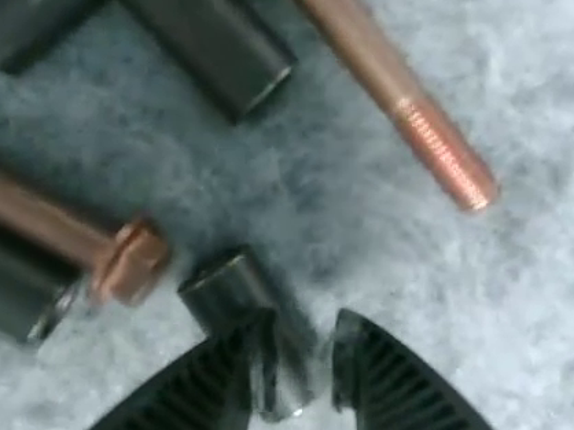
Where along the depth axis is the spot at column 84, row 315, counting from the camera?

Approx. 13.2 centimeters

Between the spot at column 84, row 315 and the spot at column 106, row 397, how far is it?

Approx. 1.9 centimeters

Depth to the spot at column 449, row 258, please.

Approx. 13.0 centimeters

